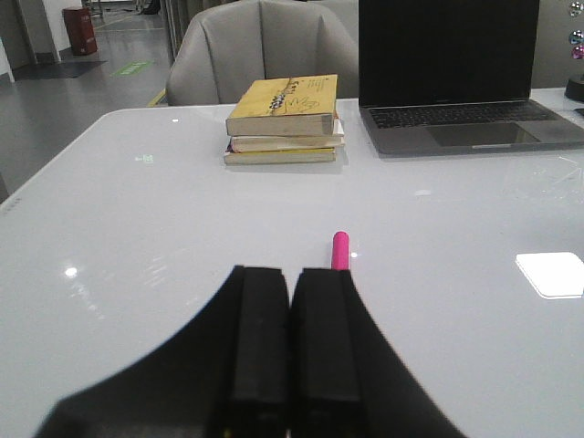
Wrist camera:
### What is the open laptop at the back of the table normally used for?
computing tasks such as typing and browsing

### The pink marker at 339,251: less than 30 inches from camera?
yes

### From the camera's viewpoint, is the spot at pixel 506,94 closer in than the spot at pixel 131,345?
no

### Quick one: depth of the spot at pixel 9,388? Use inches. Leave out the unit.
11.9

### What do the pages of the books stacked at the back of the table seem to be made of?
They seem to be made of paper.

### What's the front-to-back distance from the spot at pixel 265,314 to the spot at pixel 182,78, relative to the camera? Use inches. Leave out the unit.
36.7

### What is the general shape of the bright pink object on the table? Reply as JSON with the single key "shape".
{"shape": "thin rod with a rounded end"}

